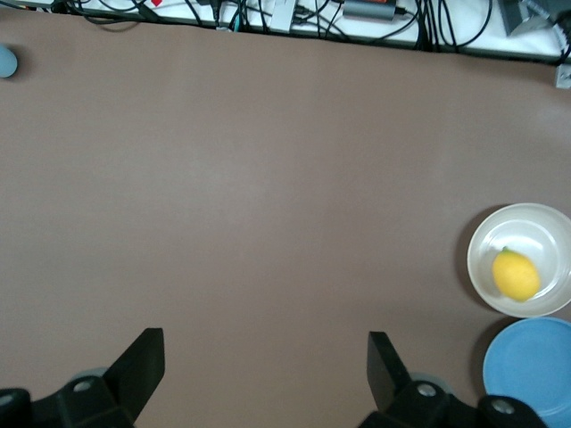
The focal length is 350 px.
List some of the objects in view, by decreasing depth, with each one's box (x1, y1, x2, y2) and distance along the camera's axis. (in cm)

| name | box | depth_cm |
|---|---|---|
| black cable | [64, 0, 141, 26] | 68.9 |
| white bowl | [468, 203, 571, 317] | 60.9 |
| blue plate | [484, 317, 571, 428] | 60.7 |
| yellow lemon | [492, 247, 541, 302] | 56.2 |

